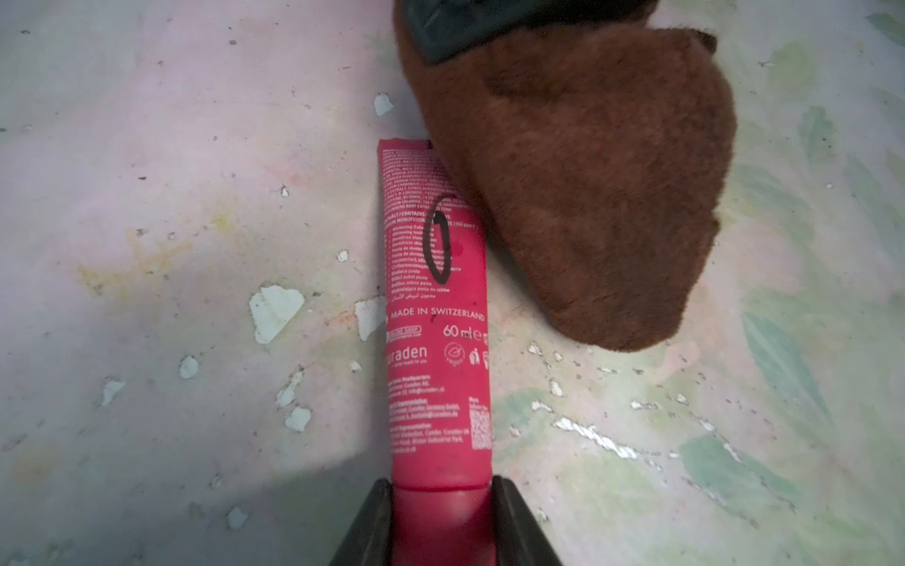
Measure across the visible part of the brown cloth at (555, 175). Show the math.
Real span ≈ 8.0 cm
Opposite edges: (451, 175), (726, 175)
Span in pixels = 726 - 451 = 275 px
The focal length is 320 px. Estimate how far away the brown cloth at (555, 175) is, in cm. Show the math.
Depth = focal length × real span / span in pixels = 320 × 8.0 / 275 = 9.3 cm
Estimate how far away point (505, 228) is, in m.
0.105
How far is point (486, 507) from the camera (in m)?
0.086
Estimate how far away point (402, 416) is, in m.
0.092
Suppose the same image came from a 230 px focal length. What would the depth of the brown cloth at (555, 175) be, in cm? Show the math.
Depth = focal length × real span / span in pixels = 230 × 8.0 / 275 = 6.7 cm
